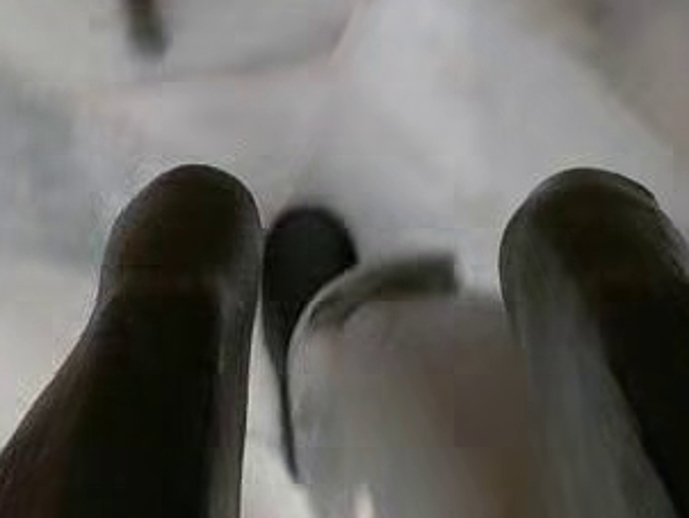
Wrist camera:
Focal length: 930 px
Question: How much distance separates the camera from the point at [430, 83] in millimetres?
Answer: 642 millimetres.

Question: Is the point at [539, 119] in excess of 300 millimetres from the lens? Yes or no?
Answer: Yes.

Question: Are the camera and the point at [112, 106] less than 300 millimetres apart? Yes or no?
Answer: No.

Question: How far from the camera would you say the point at [74, 74] is in millimetres?
Answer: 615 millimetres.

Question: distance camera the point at [455, 26]
[millimetres]
Answer: 635 millimetres.

Question: Under 400 millimetres from the camera, the point at [667, 67]? Yes or no?
Answer: No.

Question: Camera-to-point at [44, 51] range in millimetres?
Answer: 610 millimetres.

Question: How far is the point at [112, 106] away from the point at [455, 26] in millimetres?
Answer: 241 millimetres.

